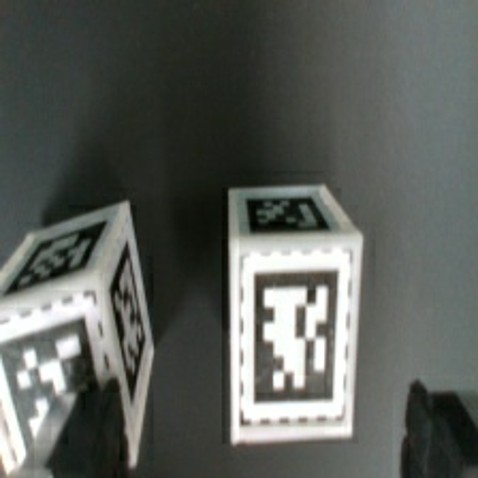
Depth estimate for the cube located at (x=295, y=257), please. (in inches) about 3.1 in
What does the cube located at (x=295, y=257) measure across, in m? about 0.030 m
